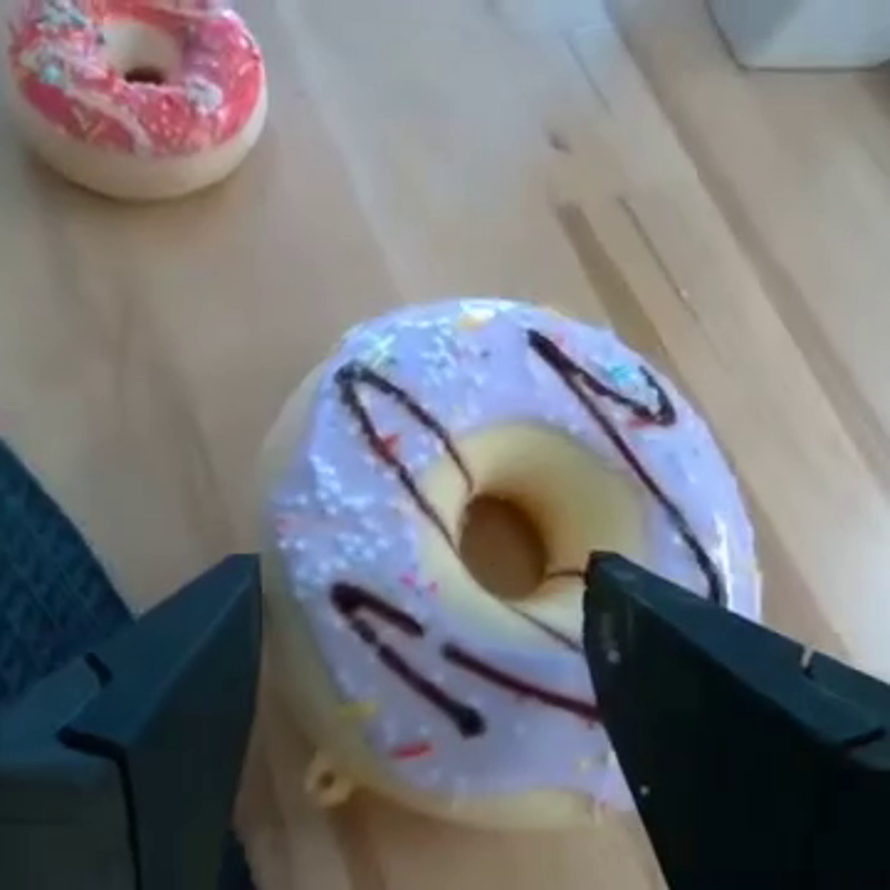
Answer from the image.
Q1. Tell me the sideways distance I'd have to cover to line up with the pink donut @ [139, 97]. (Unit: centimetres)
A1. Left by 4.8 cm.

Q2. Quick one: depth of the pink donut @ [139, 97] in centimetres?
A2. 13.8 cm.

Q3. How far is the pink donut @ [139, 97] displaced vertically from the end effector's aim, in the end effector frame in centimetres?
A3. Up by 6.4 cm.

